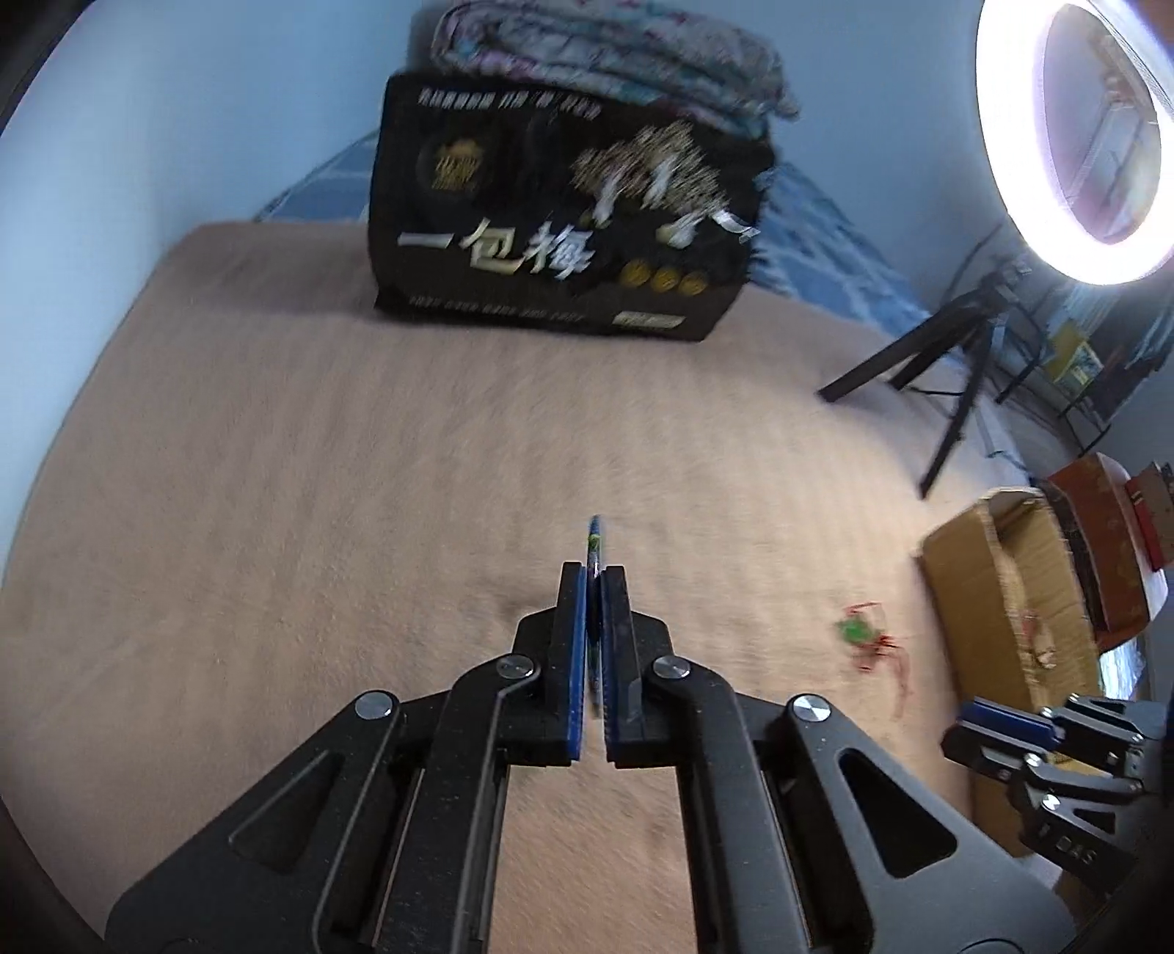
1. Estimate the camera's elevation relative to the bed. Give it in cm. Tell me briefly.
The camera is 18.4 centimeters above the bed.
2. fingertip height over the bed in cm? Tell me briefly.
To bring its tips level with the bed, the hand must descend 6.1 centimeters.
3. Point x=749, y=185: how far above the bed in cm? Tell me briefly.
Point x=749, y=185 is 12.1 centimeters above the bed.
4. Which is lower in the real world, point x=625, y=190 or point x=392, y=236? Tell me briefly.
The one that's lower is point x=392, y=236.
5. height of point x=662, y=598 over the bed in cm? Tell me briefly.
Point x=662, y=598 is 0.0 centimeters above the bed.
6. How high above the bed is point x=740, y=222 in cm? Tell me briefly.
Relative to the bed, the height of point x=740, y=222 is 9.5 centimeters.
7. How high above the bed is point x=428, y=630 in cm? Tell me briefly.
Measured up from the bed, point x=428, y=630 is at 0.0 centimeters.
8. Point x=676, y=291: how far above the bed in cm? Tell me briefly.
Point x=676, y=291 is 4.3 centimeters above the bed.
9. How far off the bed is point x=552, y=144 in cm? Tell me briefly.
Relative to the bed, the height of point x=552, y=144 is 11.7 centimeters.
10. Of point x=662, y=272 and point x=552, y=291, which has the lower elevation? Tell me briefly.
The one that's lower is point x=552, y=291.
